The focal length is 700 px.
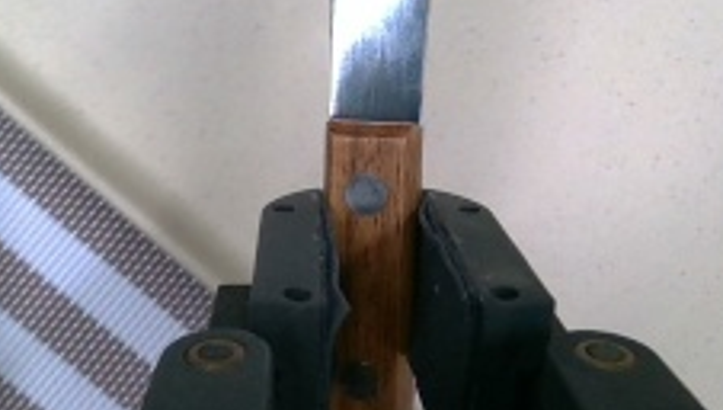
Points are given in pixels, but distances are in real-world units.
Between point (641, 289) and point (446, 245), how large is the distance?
0.290 feet

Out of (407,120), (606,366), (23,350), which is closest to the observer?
(606,366)

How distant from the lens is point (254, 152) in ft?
0.50

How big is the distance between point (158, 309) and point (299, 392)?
0.08m

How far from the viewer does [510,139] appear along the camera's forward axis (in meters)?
0.16

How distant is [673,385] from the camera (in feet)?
0.23

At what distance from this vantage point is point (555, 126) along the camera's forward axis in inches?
6.26

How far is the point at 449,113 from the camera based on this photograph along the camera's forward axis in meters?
0.16

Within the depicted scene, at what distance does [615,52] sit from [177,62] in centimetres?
9.7

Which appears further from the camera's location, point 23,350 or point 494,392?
point 23,350

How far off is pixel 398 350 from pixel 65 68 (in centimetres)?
9.9

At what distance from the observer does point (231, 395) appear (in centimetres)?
6.5

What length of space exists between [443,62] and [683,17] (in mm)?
56

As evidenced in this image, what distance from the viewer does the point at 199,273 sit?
0.453 ft

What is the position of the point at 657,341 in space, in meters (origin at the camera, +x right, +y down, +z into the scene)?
(0.067, 0.031, 0.160)

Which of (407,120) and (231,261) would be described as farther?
(231,261)

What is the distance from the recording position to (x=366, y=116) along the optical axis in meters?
0.10

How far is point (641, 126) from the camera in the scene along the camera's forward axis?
0.16 meters

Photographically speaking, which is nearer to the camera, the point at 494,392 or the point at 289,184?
the point at 494,392

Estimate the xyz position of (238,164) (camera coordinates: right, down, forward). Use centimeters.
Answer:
(-2.7, -0.9, 15.1)

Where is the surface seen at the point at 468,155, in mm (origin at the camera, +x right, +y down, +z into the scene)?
(23, -11, 157)

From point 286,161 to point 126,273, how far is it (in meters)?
0.04

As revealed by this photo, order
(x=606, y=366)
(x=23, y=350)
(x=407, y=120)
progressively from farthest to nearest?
(x=23, y=350)
(x=407, y=120)
(x=606, y=366)
